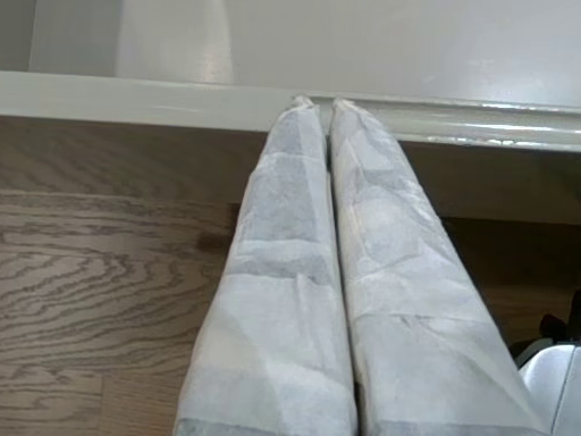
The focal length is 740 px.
(1) I'm trying to figure out if point (165, 212) or point (73, 69) is closer to the camera. Which?
Solution: point (73, 69)
(2) Tell me which of point (134, 115) and point (302, 24) sits nearer to the lens.
Solution: point (134, 115)
(3) Out of point (126, 259) and point (447, 76), which is closer in?
Solution: point (447, 76)
(4) Camera-to-point (249, 107) range, in metres? Leave out the unit.
Solution: 0.300
(5) How far would I have to move to get from point (249, 107) to point (134, 115) in a straight line, in metres? Leave out the unit.
Solution: 0.048
(6) Determine the distance from point (447, 76) to point (302, 24). In metres, please. Leave out the unit.
Solution: 0.108
